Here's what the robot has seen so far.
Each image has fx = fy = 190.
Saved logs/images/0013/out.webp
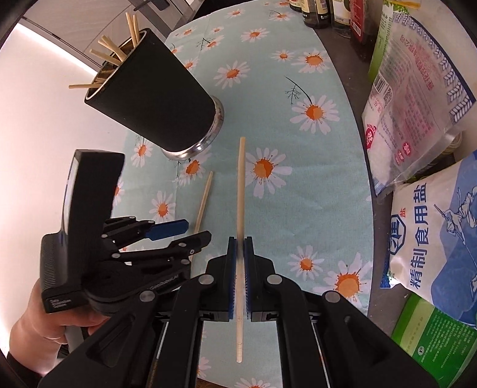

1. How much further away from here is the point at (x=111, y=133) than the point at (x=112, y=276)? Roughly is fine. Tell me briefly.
1.16 m, approximately.
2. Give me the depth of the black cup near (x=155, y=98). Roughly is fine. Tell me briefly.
Depth: 0.16 m.
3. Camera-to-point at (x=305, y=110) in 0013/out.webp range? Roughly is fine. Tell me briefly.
Looks like 0.21 m.
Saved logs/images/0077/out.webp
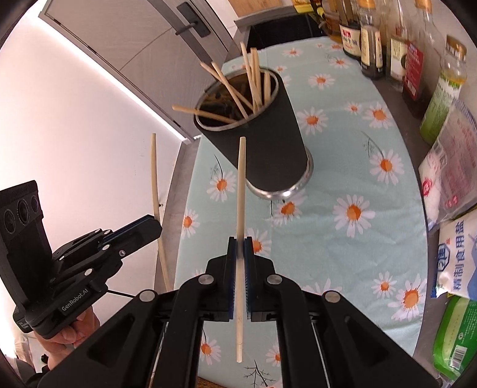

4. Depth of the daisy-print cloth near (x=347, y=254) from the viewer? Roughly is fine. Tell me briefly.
Depth: 0.21 m.
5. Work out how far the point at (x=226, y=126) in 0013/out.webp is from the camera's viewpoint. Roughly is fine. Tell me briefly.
0.25 m, roughly.
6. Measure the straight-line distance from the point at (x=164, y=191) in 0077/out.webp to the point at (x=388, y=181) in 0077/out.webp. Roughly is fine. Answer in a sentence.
I'd say 1.68 m.
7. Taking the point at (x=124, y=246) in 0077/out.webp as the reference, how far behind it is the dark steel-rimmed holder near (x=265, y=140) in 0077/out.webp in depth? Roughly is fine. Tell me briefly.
About 0.06 m further away.
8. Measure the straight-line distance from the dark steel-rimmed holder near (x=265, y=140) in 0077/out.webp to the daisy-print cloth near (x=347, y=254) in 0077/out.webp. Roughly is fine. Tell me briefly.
Around 0.18 m.
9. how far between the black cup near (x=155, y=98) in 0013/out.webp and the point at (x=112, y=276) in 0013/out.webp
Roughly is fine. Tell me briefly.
Around 0.17 m.
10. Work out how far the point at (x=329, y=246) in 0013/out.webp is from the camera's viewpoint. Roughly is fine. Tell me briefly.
0.17 m from the camera.
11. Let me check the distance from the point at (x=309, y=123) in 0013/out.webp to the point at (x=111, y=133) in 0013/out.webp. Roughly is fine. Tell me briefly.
Close to 1.61 m.
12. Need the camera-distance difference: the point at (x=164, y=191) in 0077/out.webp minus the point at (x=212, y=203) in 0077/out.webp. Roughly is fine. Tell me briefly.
About 1.29 m further away.
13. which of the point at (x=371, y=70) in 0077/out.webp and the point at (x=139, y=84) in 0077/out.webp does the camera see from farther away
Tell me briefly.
The point at (x=139, y=84) in 0077/out.webp, by depth.
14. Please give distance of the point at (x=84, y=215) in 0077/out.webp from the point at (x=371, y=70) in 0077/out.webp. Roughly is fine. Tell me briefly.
About 1.54 m, straight-line.
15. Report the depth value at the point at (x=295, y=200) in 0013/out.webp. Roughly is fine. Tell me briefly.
Roughly 0.19 m.
